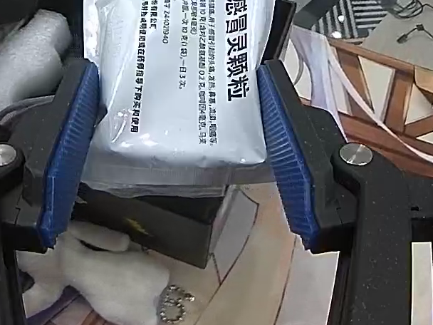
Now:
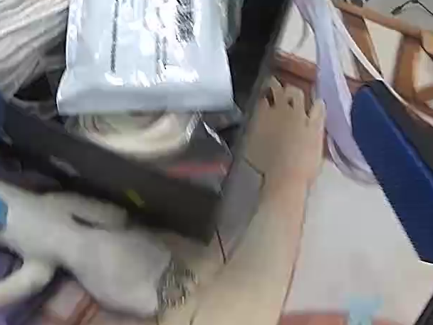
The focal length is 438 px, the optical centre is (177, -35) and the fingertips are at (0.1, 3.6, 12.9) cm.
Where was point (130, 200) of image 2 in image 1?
[132, 227]
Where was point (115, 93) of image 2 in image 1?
[121, 125]
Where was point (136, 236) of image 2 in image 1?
[137, 259]
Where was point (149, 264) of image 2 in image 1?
[150, 284]
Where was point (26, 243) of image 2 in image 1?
[37, 265]
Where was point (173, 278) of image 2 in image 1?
[171, 297]
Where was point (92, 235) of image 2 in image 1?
[98, 258]
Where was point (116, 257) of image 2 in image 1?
[119, 278]
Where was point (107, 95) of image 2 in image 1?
[114, 127]
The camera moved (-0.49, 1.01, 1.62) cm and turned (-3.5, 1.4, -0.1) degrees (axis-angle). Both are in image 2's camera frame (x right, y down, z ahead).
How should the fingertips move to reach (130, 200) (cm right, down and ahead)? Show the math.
Match in image 1: (132, 227)
Lens distortion: too large to triangulate
Depth by eye ≈ 14.9 cm
Right of the camera ≈ -1.8 cm
Down from the camera ≈ 9.0 cm
Offset = (right, down, depth) - fingertips = (-1.8, 9.0, 14.9) - (0.1, 3.6, 12.9) = (-1.9, 5.4, 2.0) cm
Is that point where the fingertips would close? no
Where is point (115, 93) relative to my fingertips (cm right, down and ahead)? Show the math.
Match in image 1: (121, 125)
Lens distortion: too large to triangulate
Depth by eye ≈ 16.3 cm
Right of the camera ≈ -2.4 cm
Down from the camera ≈ 4.9 cm
Offset = (right, down, depth) - fingertips = (-2.4, 4.9, 16.3) - (0.1, 3.6, 12.9) = (-2.5, 1.3, 3.4) cm
Is that point where the fingertips would close? no
